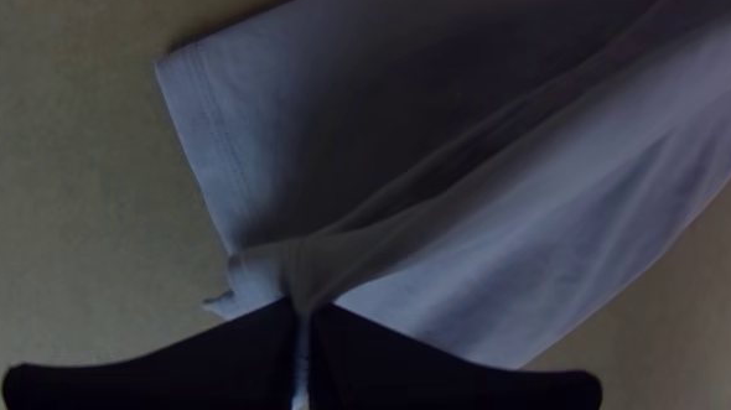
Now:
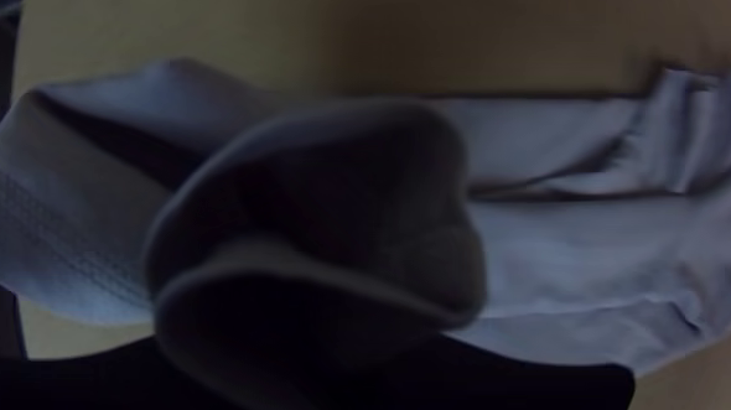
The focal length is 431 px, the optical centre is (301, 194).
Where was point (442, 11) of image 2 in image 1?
[51, 4]
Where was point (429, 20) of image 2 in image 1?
[39, 24]
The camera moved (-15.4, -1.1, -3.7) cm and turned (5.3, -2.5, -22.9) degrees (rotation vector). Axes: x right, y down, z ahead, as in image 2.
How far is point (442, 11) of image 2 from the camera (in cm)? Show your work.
Same point in image 1: (51, 4)
Lens distortion: too large to triangulate
Depth ≈ 22.1 cm
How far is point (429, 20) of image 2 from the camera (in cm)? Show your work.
Same point in image 1: (39, 24)
Lens distortion: too large to triangulate
Depth ≈ 22.0 cm
